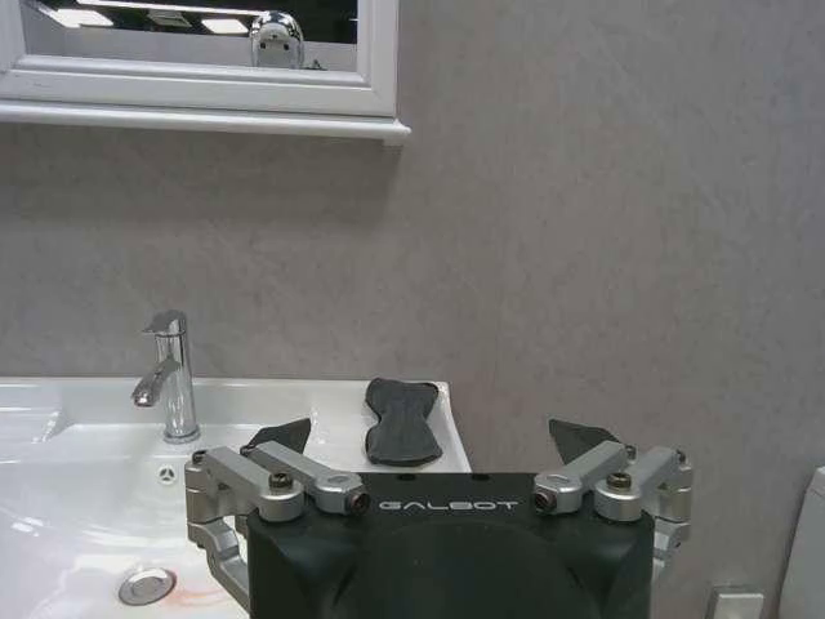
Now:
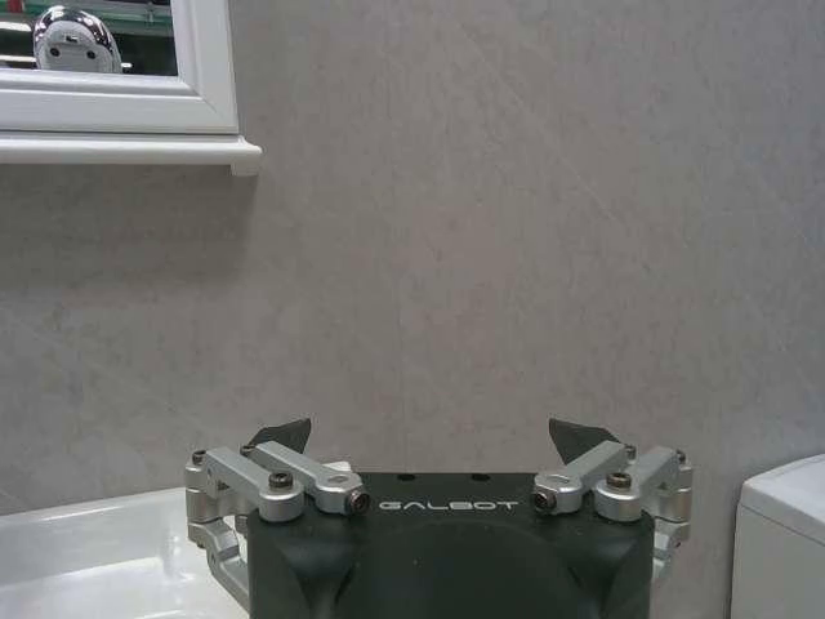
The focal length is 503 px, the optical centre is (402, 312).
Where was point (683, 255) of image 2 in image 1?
[786, 245]
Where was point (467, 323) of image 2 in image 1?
[561, 283]
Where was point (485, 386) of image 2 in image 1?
[570, 339]
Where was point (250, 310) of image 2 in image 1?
[386, 252]
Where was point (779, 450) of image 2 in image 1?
out of view
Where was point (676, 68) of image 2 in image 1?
[811, 58]
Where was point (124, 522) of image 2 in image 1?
[281, 398]
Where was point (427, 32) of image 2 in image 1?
[558, 28]
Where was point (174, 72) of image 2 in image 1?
[354, 66]
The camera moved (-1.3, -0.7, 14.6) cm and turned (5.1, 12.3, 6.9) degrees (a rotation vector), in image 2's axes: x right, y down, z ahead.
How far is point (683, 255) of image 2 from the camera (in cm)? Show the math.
Match in image 1: (786, 245)
Lens distortion: too large to triangulate
Estimated depth ~ 75.8 cm
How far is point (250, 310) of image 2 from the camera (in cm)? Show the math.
Match in image 1: (386, 252)
Lens distortion: small
With the camera's turn undone = (386, 252) rotated by (-5.1, -12.3, -6.9) degrees = (271, 305)
Parallax in x = 271 - 250 = 21 px
Pixels from centre = 271 - 402 = -131 px
Depth = (focal length * move right - pixels from centre * move ahead) / parallax = (503 * (-1.3) - (-131) * 14.6) / 21 = (-653.9 - (-1912.6)) / 21 = 1258.7 / 21 = 59.9 cm
